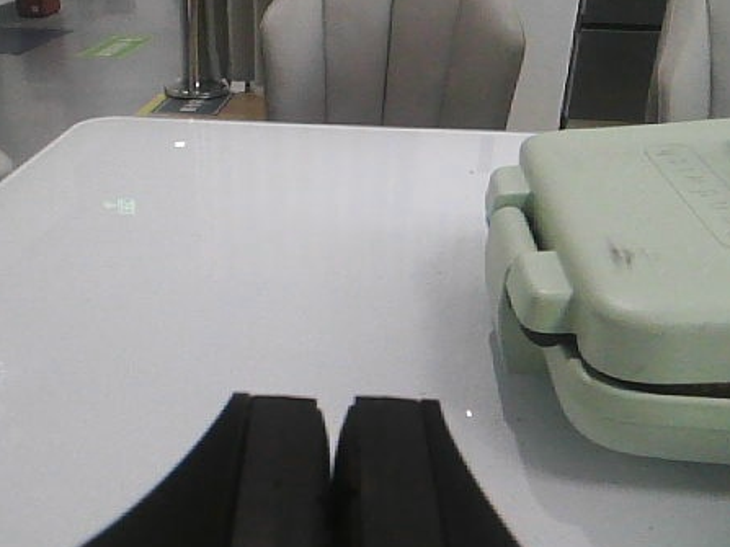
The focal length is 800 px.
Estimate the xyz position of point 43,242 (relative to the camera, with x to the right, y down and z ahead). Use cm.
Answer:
(-24.5, -2.4, 60.3)

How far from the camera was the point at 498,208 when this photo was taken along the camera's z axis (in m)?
0.49

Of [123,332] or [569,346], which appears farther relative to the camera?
[123,332]

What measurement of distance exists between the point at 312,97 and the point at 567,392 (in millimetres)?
1279

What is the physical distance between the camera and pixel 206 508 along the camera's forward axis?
8.5cm

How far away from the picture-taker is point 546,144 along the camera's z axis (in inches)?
20.52

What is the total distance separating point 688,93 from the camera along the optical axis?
1.27m

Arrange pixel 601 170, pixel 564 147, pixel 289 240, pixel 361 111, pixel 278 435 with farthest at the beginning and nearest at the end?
pixel 361 111 → pixel 289 240 → pixel 564 147 → pixel 601 170 → pixel 278 435

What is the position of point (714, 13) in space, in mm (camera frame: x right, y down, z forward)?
(550, -409, 1293)

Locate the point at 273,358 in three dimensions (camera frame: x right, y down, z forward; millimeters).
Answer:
(-54, 50, 473)

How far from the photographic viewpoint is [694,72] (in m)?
1.28

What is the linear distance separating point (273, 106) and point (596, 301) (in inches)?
49.35

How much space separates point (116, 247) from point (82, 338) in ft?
0.44

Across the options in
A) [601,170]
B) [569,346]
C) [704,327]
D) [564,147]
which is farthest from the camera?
[564,147]

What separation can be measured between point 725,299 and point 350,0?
133.6 centimetres

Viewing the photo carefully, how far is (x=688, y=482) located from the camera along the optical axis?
387 mm

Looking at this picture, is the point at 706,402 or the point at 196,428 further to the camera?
the point at 196,428

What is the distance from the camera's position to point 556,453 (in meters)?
0.40

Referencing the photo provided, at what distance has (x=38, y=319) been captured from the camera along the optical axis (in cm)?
49.8

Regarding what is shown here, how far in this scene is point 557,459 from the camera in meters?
0.40

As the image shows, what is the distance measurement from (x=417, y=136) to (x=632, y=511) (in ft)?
1.90

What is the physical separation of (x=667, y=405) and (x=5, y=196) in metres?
0.56

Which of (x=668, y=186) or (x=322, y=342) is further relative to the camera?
(x=322, y=342)
